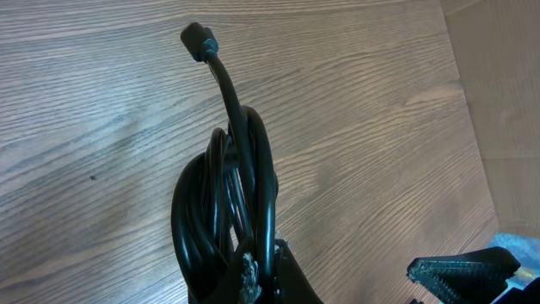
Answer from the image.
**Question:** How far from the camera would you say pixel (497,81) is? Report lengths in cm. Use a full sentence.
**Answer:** In camera coordinates, pixel (497,81) has a depth of 65.6 centimeters.

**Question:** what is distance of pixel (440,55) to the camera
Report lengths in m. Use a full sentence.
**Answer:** Pixel (440,55) is at a depth of 0.674 meters.

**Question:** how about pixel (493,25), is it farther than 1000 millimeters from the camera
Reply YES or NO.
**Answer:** NO.

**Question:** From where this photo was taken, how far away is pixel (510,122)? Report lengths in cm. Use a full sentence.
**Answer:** The distance from the camera to pixel (510,122) is 66.2 centimeters.

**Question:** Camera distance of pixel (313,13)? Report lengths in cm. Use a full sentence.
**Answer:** The estimated depth of pixel (313,13) from the camera is 47.6 centimeters.

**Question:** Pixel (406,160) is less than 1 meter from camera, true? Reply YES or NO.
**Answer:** YES.

